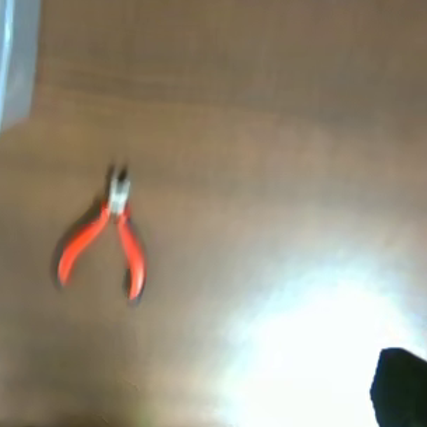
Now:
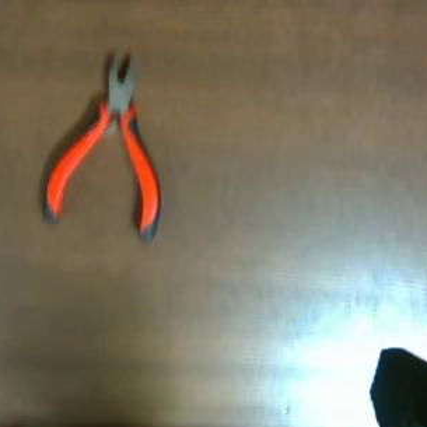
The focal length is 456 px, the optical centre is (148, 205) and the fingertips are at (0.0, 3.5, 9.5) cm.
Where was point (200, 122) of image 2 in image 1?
[180, 218]
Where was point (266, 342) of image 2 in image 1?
[222, 380]
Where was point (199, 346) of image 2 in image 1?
[169, 381]
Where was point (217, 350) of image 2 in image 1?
[183, 385]
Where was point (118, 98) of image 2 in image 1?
[116, 204]
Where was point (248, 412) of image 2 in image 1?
out of view
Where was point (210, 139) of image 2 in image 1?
[187, 233]
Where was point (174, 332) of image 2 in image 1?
[150, 371]
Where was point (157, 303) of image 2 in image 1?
[139, 349]
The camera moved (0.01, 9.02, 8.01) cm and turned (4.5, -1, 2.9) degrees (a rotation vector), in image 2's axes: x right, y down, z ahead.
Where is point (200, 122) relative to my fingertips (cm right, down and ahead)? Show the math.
Same point in image 1: (180, 218)
Lens distortion: small
Without the rotation = (180, 218) rotated by (-4.5, 1, -2.9) degrees = (190, 252)
Disparity in y = 252 - 122 = 130 px
Pixels from centre = 252 - 205 = 47 px
Depth = (focal length * move down - pixels from centre * move ahead) / disparity = (456 * 9.02 - 47 * 8.01) / 130 = (4113.12 - 376.47) / 130 = 3736.65 / 130 = 28.7 cm
Right of the camera = (x - centre x) * depth / focal length = (200 - 148) * 28.7 / 456 = 3.3 cm
Down from the camera = (y - centre y) * depth / focal length = (122 - 205) * 28.7 / 456 = -5.2 cm
Offset = (right, down, depth) - fingertips = (3.3, -5.2, 28.7) - (0.0, 3.5, 9.5) = (3.3, -8.7, 19.2) cm
Between the fingers? no
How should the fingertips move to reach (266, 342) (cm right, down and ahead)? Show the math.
Same point in image 1: (222, 380)
Lens distortion: small
Without the rotation = (222, 380) rotated by (-4.5, 1, -2.9) degrees = (243, 419)
Disparity in y = 419 - 342 = 77 px
Pixels from centre = 419 - 205 = 214 px
Depth = (focal length * move down - pixels from centre * move ahead) / disparity = (456 * 9.02 - 214 * 8.01) / 77 = (4113.12 - 1714.14) / 77 = 2398.98 / 77 = 31.2 cm
Right of the camera = (x - centre x) * depth / focal length = (266 - 148) * 31.2 / 456 = 8.1 cm
Down from the camera = (y - centre y) * depth / focal length = (342 - 205) * 31.2 / 456 = 9.4 cm
Offset = (right, down, depth) - fingertips = (8.1, 9.4, 31.2) - (0.0, 3.5, 9.5) = (8.1, 5.9, 21.7) cm
Between the fingers? no
